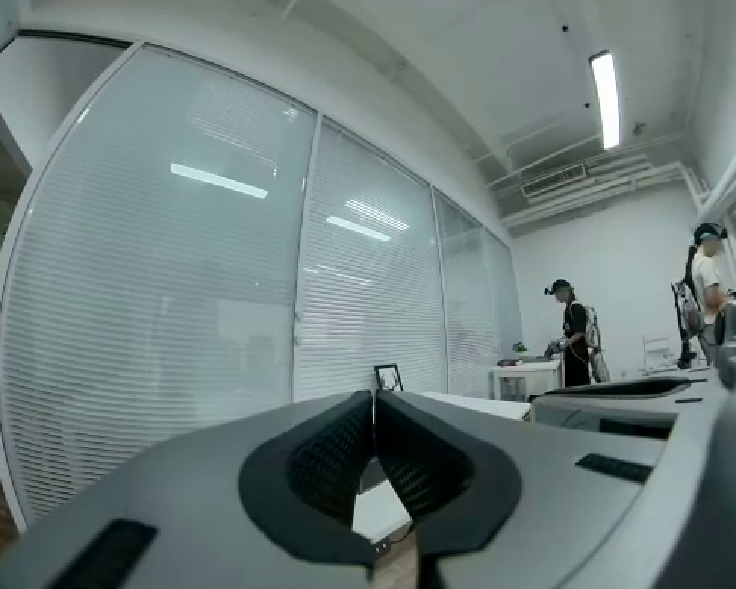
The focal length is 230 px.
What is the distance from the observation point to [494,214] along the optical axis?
9.506 feet

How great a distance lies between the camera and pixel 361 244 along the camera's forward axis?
122.5cm

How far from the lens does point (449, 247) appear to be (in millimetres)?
1846

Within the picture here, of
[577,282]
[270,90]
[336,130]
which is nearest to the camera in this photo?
[270,90]

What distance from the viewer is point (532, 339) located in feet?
8.941

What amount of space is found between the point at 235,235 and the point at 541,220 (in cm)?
391.4

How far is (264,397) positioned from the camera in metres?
0.786

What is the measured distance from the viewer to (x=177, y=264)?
661 mm

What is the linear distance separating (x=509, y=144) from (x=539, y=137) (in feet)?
1.383

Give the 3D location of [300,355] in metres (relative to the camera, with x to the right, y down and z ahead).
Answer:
(-0.275, 0.251, 0.909)

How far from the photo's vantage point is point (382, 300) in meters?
1.257

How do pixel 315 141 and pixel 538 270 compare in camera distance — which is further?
pixel 538 270

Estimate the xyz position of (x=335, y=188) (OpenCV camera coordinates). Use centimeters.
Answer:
(-18.1, -58.3, 117.0)

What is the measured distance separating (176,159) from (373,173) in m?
1.130

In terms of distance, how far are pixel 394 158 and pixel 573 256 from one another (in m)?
2.885

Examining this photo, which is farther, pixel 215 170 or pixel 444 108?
pixel 444 108

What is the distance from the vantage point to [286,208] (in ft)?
3.172

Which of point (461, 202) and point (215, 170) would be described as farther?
point (461, 202)

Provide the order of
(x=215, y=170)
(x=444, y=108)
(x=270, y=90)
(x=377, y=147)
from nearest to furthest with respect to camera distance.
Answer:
(x=215, y=170) < (x=270, y=90) < (x=377, y=147) < (x=444, y=108)

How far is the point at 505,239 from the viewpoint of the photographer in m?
2.965

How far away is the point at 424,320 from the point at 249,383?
3.551 feet

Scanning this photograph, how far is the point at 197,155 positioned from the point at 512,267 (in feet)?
11.905

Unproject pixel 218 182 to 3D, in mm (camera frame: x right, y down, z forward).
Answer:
(-620, -454, 779)
